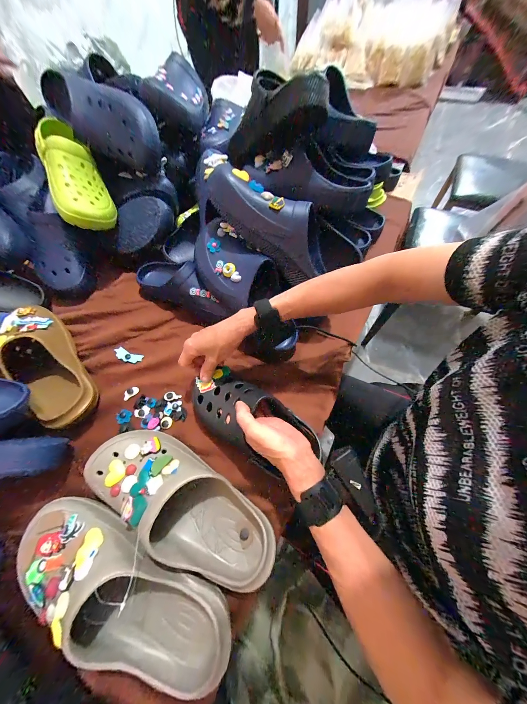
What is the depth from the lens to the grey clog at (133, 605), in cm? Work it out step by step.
Edges: (22, 535), (220, 679)
Actual size across the view ≈ 28.6 cm
Apparent size = √((220 - 22)² + (679 - 535)²) = 245 px
Focal length ≈ 230 px
Distance = focal length · actual size / apparent size = 230 · 28.6 / 245 = 26.8 cm
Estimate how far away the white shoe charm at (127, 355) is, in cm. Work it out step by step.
Edges: (113, 350), (141, 361)
Actual size across the view ≈ 6.3 cm
Apparent size = √((141 - 113)² + (361 - 350)²) = 30 px
Distance = focal length · actual size / apparent size = 230 · 6.3 / 30 = 48.3 cm
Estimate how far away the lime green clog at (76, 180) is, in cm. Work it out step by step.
Edges: (43, 117), (96, 231)
Actual size across the view ≈ 27.4 cm
Apparent size = √((96 - 43)² + (231 - 117)²) = 126 px
Distance = focal length · actual size / apparent size = 230 · 27.4 / 126 = 50.0 cm
